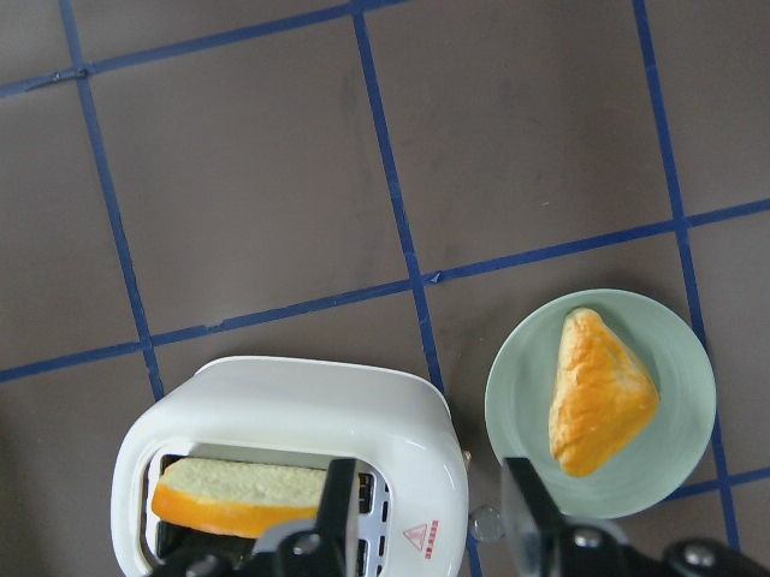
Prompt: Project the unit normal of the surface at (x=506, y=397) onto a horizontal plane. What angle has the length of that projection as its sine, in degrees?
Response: 31

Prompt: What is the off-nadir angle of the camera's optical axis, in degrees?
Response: 5

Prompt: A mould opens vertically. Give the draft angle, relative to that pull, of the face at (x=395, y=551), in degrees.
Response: 83

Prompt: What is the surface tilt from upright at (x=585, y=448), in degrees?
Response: 73

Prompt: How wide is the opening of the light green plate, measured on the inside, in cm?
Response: 19.3

